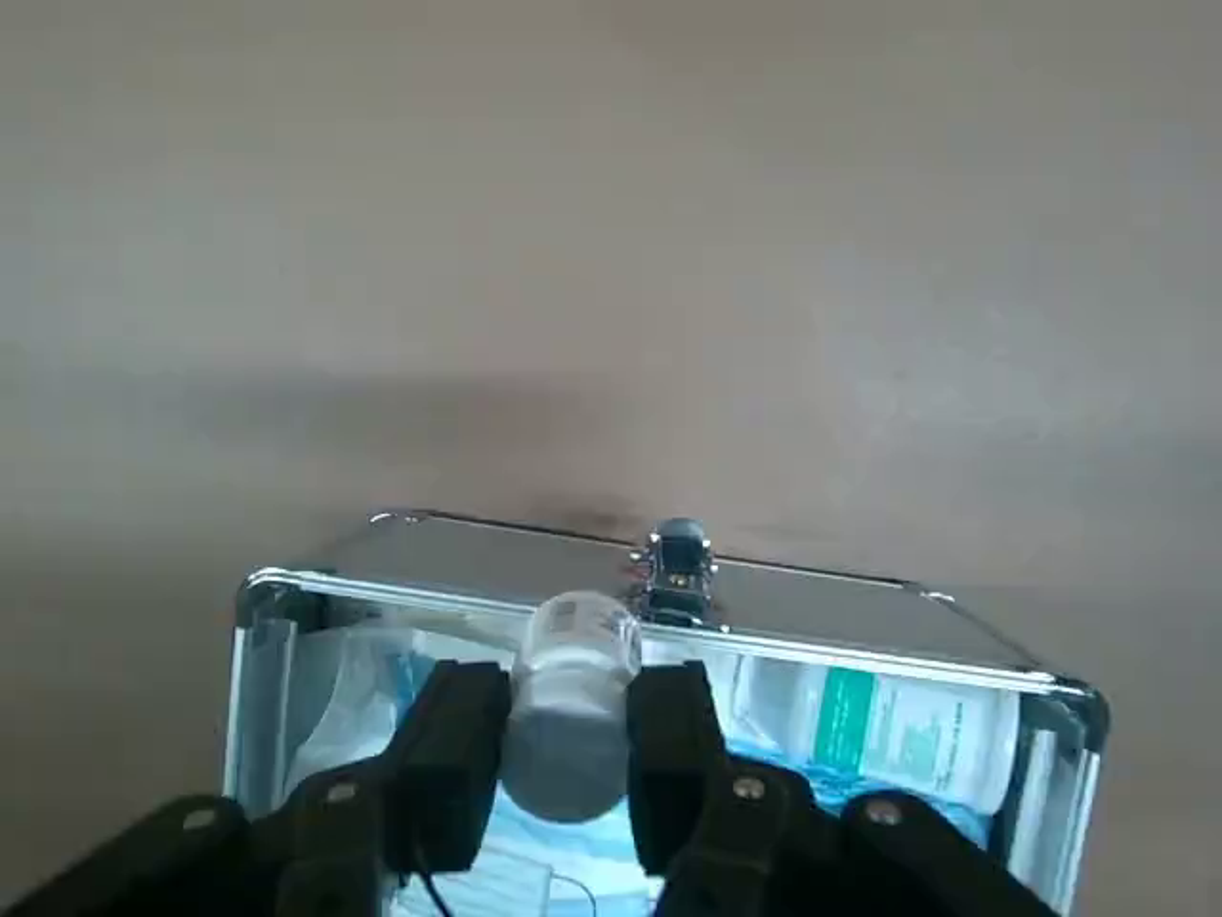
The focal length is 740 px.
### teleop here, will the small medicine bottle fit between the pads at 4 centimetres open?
yes

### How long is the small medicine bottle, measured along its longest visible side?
4.7 centimetres

